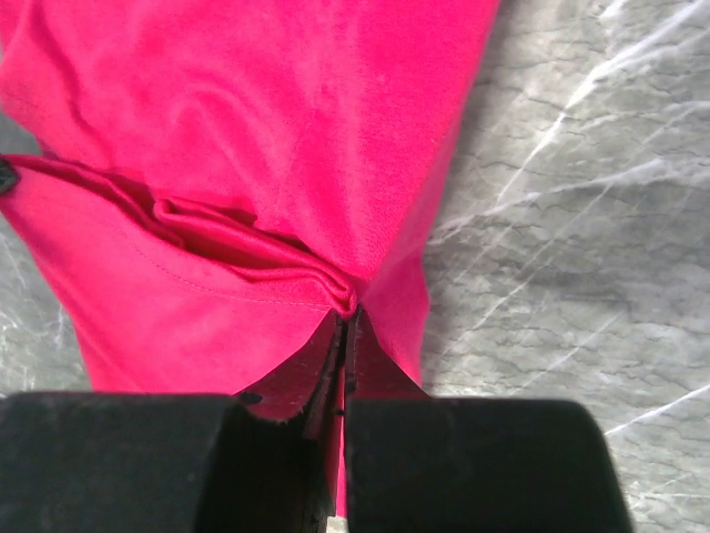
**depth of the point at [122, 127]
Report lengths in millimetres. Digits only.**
187

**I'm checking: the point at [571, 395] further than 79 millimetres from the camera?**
Yep

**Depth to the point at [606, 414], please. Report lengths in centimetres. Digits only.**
18.0

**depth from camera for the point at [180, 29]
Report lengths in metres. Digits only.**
0.158

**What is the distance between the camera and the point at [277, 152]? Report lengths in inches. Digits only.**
6.2

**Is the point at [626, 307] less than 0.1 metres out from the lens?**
Nope

